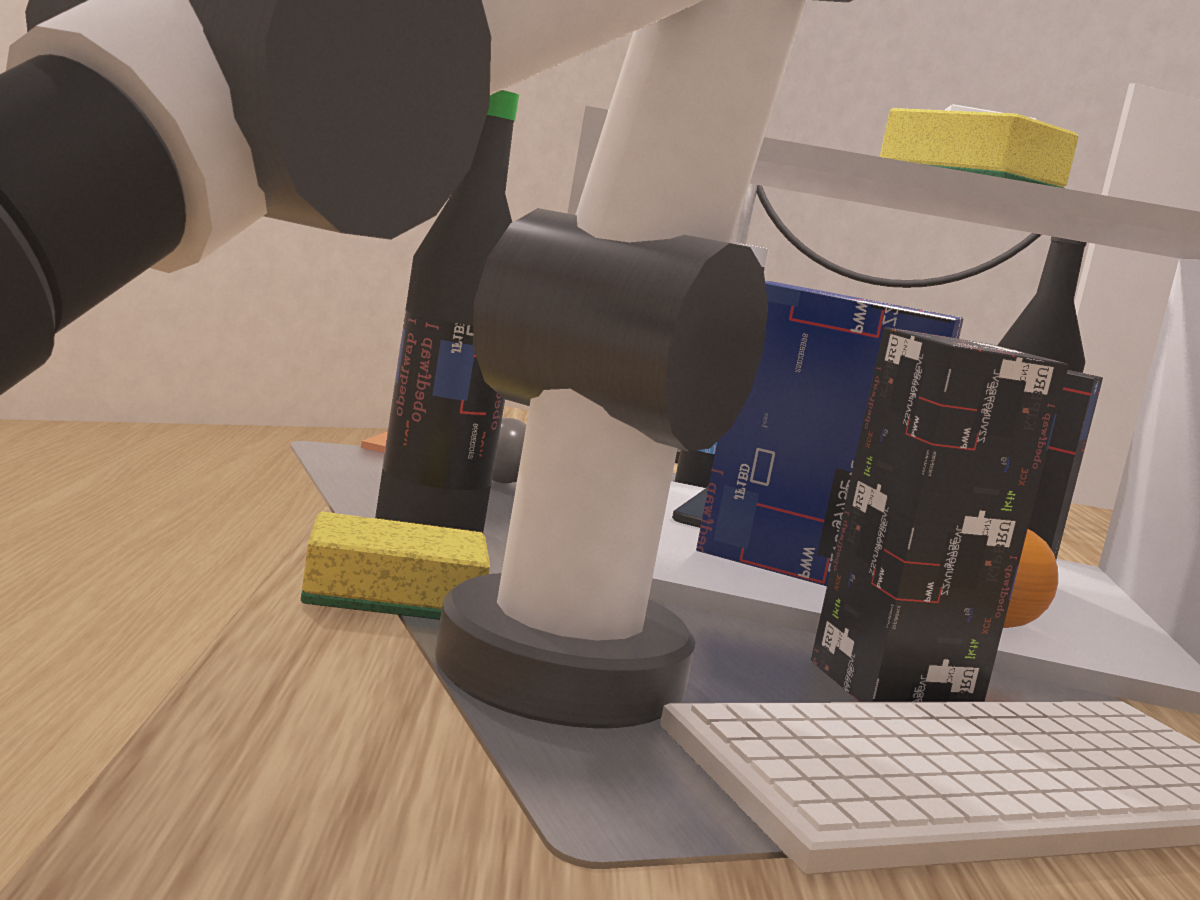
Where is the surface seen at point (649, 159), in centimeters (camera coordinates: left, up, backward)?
(-2.3, 13.4, -56.2)

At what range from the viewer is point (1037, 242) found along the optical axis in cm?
360.3

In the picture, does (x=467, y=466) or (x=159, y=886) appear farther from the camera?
(x=467, y=466)

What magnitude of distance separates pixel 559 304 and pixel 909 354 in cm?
21.1

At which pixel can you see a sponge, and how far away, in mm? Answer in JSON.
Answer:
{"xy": [388, 564], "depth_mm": 668}

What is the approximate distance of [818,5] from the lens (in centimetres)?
423.2

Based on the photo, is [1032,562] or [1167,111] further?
[1167,111]

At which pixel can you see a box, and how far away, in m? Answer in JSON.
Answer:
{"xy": [935, 517], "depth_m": 0.641}

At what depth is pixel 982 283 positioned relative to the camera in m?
3.740

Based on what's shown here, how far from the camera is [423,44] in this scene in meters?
0.378

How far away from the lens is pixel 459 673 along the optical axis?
1.919 ft

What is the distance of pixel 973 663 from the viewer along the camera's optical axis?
2.200 feet

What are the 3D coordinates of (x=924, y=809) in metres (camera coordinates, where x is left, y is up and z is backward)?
(-0.136, -0.151, -0.510)

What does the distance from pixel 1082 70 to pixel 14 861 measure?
332.2 centimetres

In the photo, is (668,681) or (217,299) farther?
(217,299)

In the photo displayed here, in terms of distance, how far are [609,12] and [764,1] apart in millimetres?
123

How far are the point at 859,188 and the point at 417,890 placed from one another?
0.580 meters

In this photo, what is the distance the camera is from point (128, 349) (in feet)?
12.149

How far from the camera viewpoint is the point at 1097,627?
859 mm
